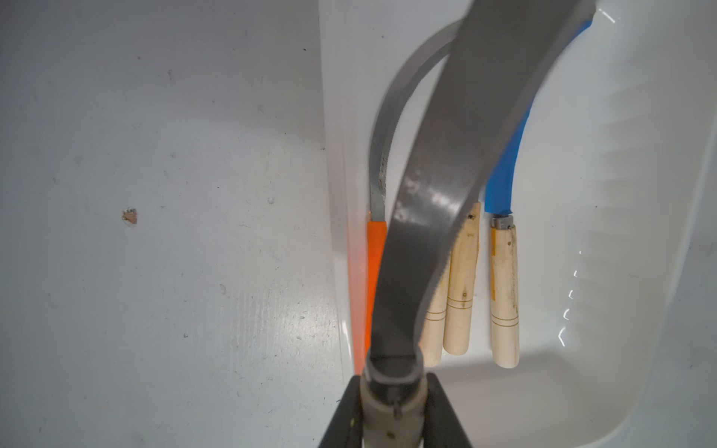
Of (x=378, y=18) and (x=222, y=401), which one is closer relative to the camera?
(x=378, y=18)

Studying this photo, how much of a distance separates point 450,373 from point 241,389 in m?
0.200

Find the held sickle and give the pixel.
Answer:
(447, 194)

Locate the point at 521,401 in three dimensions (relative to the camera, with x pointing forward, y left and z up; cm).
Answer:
(24.5, -13.9, -14.8)

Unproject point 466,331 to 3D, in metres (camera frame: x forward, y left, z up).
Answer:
(0.229, -0.079, -0.078)

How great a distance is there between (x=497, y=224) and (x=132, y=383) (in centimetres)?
33.5

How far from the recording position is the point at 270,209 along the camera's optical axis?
19.7cm

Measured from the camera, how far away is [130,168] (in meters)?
0.176

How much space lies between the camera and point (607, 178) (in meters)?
0.228

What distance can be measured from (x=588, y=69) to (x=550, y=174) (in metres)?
0.085

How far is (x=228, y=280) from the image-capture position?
20.4cm

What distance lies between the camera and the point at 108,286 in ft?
0.624

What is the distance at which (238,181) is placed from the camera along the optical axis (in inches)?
7.44

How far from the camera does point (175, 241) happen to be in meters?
0.191

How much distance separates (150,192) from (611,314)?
38.9 cm

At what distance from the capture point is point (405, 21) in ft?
0.603

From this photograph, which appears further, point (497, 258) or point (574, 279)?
point (574, 279)

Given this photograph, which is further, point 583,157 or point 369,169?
point 583,157
